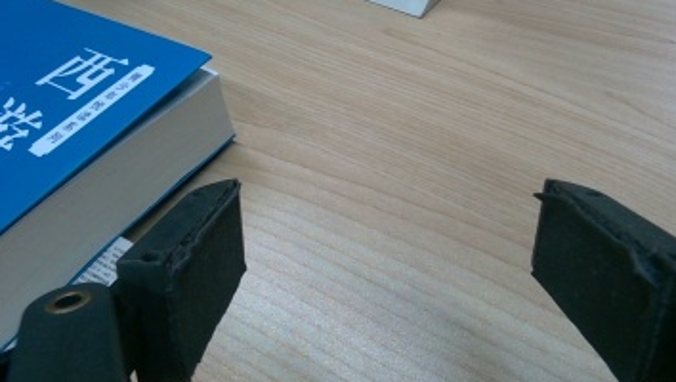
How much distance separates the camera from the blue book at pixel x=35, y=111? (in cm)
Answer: Its depth is about 13.9 centimetres.
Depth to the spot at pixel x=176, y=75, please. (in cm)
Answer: It's roughly 14.4 centimetres from the lens.
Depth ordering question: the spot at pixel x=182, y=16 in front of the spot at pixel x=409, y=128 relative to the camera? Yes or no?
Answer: No
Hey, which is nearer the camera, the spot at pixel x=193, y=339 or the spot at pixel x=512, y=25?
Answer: That would be the spot at pixel x=193, y=339.
